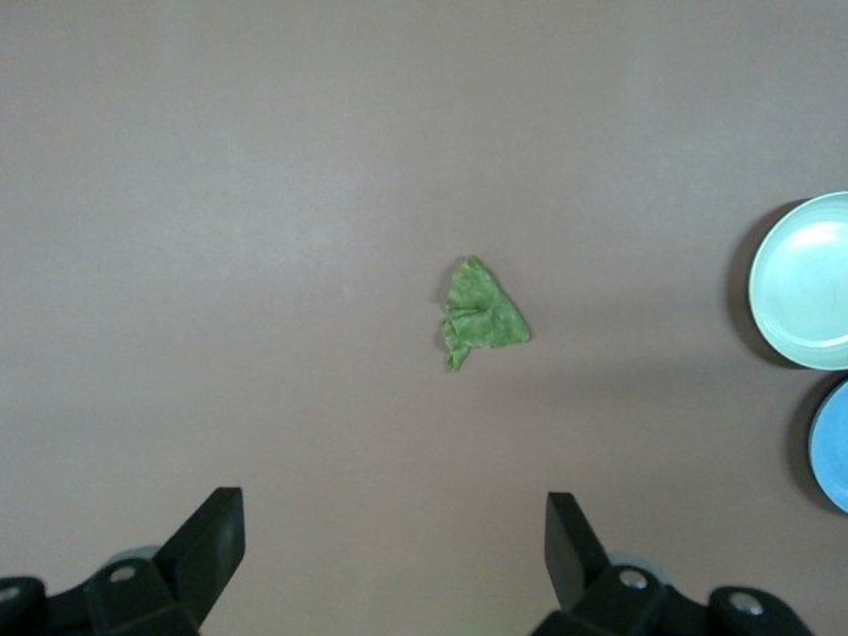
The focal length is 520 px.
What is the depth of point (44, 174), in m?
0.588
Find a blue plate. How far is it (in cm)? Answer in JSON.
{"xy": [828, 436], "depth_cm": 59.8}
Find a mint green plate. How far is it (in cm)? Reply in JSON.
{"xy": [799, 270], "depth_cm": 57.6}
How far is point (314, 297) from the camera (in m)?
0.601
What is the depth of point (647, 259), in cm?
58.8
